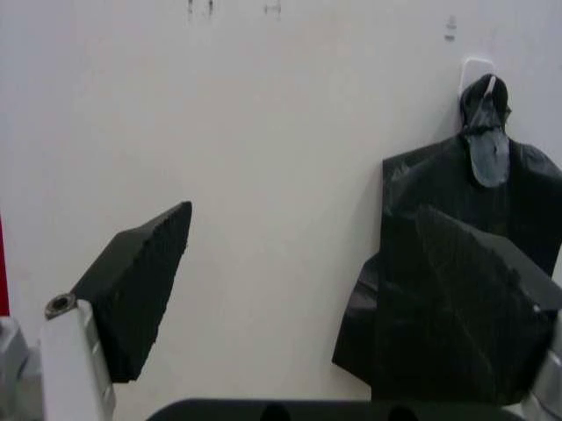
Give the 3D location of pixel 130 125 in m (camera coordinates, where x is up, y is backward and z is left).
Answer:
(0.098, -0.429, 0.225)

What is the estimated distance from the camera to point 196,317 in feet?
1.521

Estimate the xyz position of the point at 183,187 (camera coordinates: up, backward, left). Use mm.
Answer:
(29, -443, 148)

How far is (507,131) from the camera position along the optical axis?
0.456 m

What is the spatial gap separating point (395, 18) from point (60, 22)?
1.621 feet

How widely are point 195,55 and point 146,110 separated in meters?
0.097

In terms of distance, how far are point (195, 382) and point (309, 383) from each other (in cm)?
19.1

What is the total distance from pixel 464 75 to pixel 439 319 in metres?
0.289

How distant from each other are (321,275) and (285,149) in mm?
164

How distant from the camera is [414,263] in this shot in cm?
42.7

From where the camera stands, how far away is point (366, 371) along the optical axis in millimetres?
450

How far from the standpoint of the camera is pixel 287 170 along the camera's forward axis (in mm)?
448

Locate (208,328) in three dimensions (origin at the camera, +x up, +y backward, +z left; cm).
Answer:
(-14.3, -46.6, 11.5)

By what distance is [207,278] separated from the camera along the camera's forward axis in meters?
0.459

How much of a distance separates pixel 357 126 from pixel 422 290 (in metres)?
0.213

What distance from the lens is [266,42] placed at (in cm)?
42.7

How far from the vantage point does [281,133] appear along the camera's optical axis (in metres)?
0.442

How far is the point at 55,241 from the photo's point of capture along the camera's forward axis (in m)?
0.442
